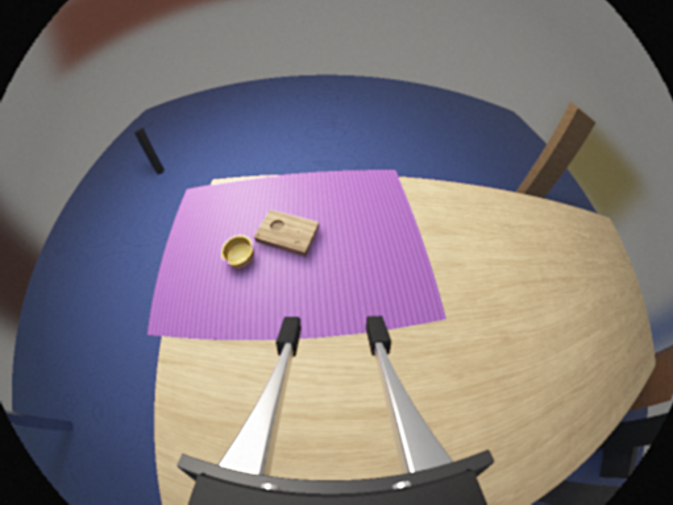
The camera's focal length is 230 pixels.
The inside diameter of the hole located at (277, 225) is 31 mm.
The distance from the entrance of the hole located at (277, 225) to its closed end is 10 mm.
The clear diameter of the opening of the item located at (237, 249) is 63 mm.
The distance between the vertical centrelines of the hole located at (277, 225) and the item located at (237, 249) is 99 mm.
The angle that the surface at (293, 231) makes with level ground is 0°.
